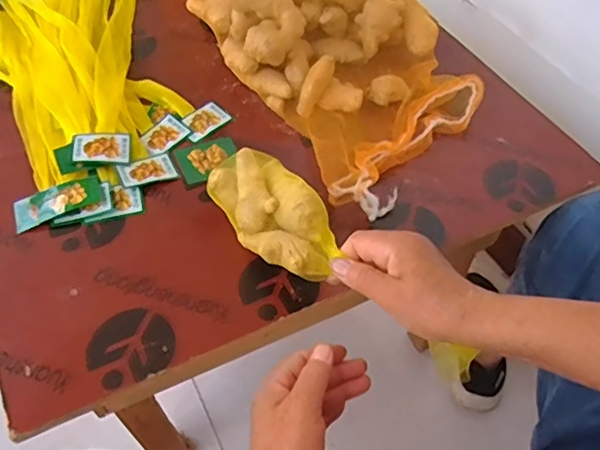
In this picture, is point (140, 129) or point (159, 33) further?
point (159, 33)

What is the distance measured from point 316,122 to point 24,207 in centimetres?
30.1

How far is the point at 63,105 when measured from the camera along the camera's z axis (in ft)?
1.984

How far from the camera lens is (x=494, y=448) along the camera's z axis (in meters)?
0.881

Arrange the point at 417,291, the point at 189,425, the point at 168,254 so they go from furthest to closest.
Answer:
1. the point at 189,425
2. the point at 168,254
3. the point at 417,291

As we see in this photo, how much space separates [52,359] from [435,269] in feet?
1.023

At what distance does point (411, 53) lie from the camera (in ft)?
2.174

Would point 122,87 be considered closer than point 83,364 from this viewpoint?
No

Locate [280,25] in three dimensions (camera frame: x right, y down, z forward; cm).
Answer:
(-2.1, -21.8, 61.4)

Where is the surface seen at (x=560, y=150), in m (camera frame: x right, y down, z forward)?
(0.280, -0.081, 0.608)

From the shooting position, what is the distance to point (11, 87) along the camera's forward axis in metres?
0.649

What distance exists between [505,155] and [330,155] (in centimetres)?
19.0

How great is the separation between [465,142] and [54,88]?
451mm

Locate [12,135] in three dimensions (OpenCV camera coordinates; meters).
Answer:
(-0.309, -0.096, 0.604)

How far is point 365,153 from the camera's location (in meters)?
0.564

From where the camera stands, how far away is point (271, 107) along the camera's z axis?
633mm

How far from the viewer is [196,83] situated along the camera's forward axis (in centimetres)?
68.4

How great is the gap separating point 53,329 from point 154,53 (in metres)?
0.392

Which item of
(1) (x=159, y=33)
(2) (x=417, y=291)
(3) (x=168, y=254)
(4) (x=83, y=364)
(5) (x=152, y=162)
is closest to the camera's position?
(2) (x=417, y=291)

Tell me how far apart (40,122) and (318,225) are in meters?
0.347

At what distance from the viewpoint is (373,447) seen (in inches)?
34.96

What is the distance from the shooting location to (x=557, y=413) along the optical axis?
0.503 m

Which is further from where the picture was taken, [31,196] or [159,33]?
[159,33]
